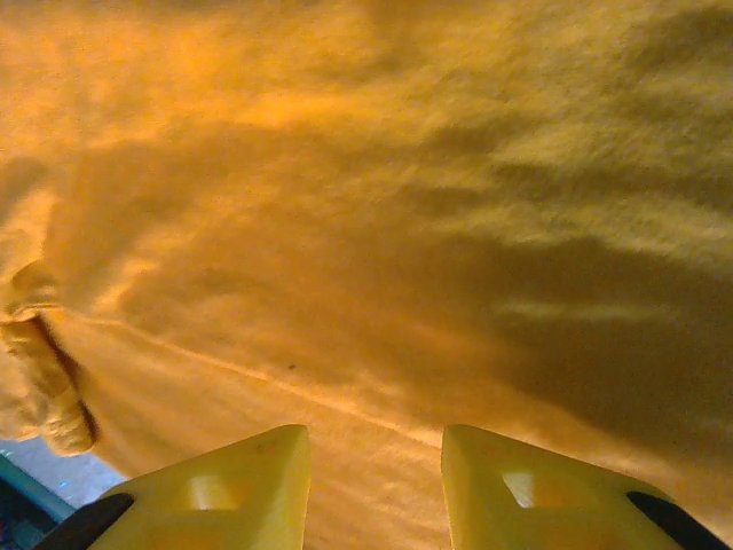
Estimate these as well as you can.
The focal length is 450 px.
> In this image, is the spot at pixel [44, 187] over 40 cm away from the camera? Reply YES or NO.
NO
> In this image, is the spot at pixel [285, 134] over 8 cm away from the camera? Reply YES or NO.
YES
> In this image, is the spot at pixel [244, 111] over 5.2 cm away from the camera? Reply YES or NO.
YES
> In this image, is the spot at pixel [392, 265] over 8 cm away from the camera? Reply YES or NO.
YES
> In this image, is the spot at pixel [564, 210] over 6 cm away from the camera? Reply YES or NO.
YES
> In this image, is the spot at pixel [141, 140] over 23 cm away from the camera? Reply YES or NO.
NO
